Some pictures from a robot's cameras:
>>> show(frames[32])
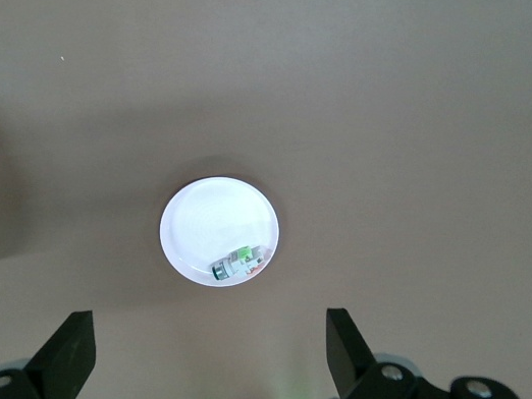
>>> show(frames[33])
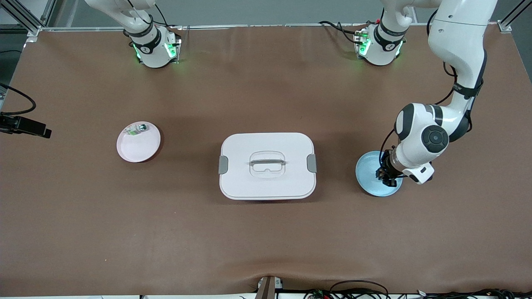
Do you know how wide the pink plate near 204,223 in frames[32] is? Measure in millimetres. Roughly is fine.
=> ~184 mm.
